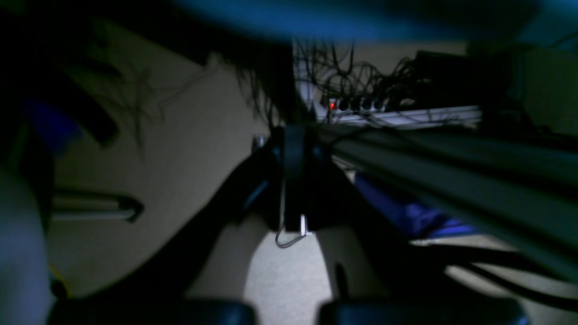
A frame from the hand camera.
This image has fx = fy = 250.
Input: Determine whether the power strip seen at (356, 106) is located at a distance greater than 200 centimetres from the camera.
Output: No
Input: the depth at the spot at (190, 212)?
Output: It's 88.2 centimetres away.
Input: Distance of the spot at (175, 189) from the lens?
Output: About 86.1 centimetres from the camera.
Input: Along the viewing direction, how far away is the spot at (69, 224)?
Output: 83.5 centimetres from the camera.
Input: Tell me the distance between the camera and the spot at (385, 119).
Output: It's roughly 87.4 centimetres from the lens.
